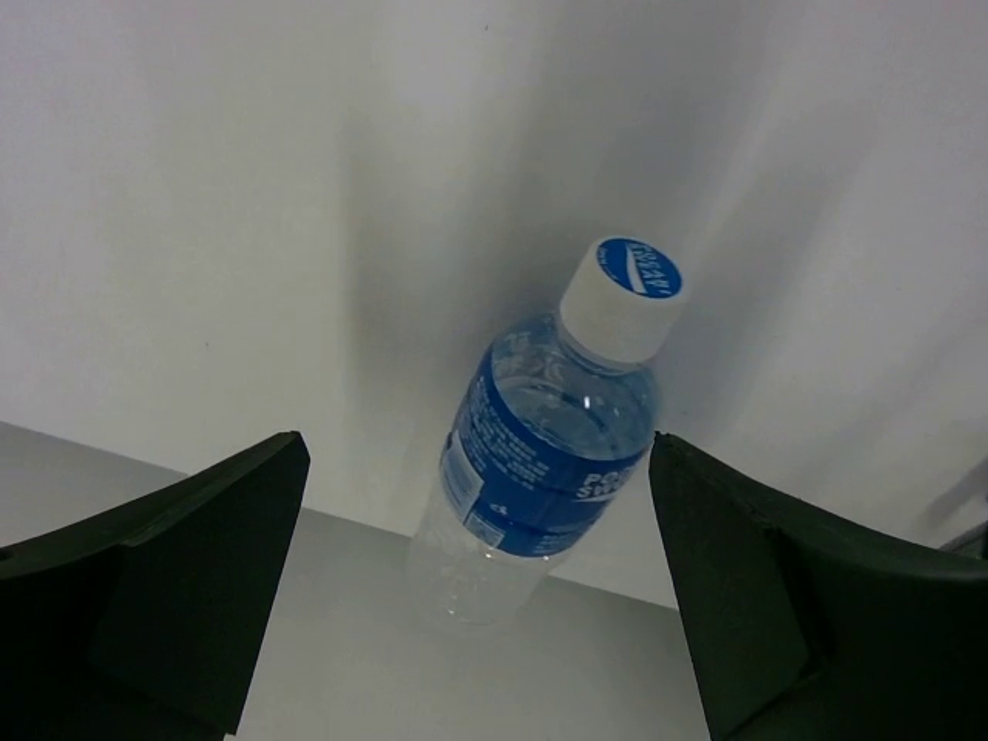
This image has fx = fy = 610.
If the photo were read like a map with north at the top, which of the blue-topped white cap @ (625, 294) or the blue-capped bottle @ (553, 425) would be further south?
the blue-capped bottle
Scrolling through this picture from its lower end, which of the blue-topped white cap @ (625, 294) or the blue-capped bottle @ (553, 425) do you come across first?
the blue-capped bottle
